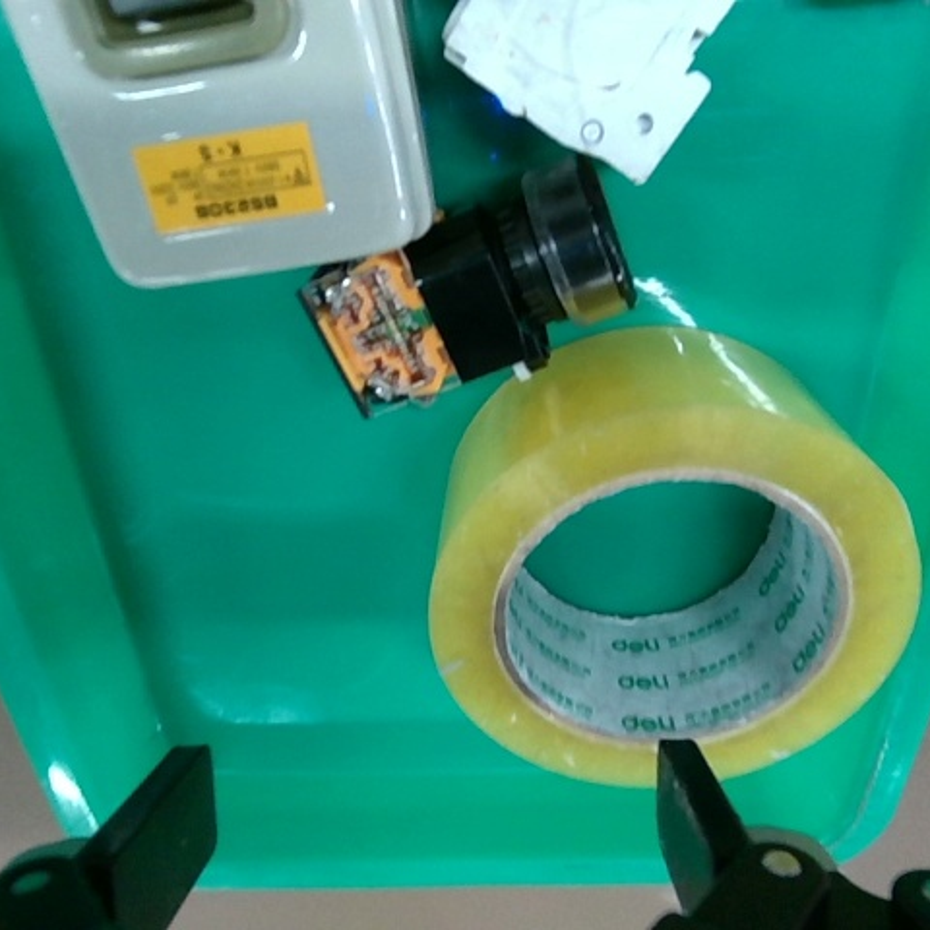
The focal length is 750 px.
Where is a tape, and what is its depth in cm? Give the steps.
Location: (754, 669)
Endpoints: (644, 785), (717, 336)
Span in pixels = sqrt((717 - 644)^2 + (785 - 336)^2) = 455 px
True span ≈ 11.7 cm
Depth = focal length * true span / span in pixels = 750 * 11.7 / 455 = 19.3 cm
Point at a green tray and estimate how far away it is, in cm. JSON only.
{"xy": [155, 514], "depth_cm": 21.4}
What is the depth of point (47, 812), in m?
0.280
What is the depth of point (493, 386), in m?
0.194
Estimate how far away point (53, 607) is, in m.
0.207
